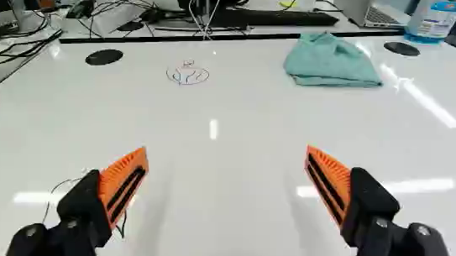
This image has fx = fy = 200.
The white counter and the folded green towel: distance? About 31.0 centimetres
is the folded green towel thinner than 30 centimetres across Yes
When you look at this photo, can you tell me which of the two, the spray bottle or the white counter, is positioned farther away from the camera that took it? The spray bottle
